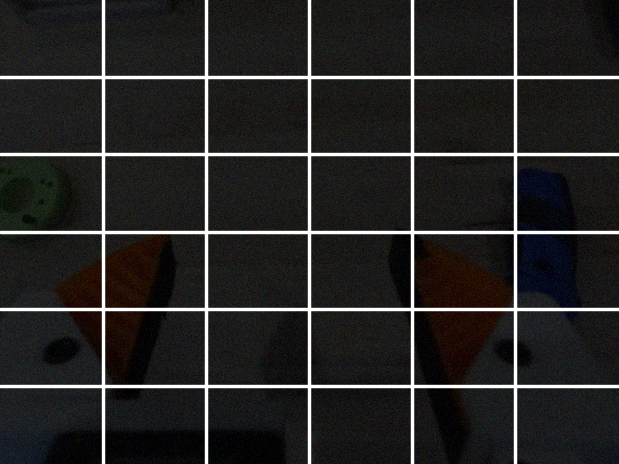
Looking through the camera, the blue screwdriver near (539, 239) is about fifteen inches away.
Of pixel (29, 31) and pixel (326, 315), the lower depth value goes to pixel (326, 315).
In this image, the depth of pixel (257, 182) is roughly eighteen inches.
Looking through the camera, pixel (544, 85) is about eighteen inches away.
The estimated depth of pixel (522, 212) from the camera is sixteen inches.
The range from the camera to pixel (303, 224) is seventeen inches.
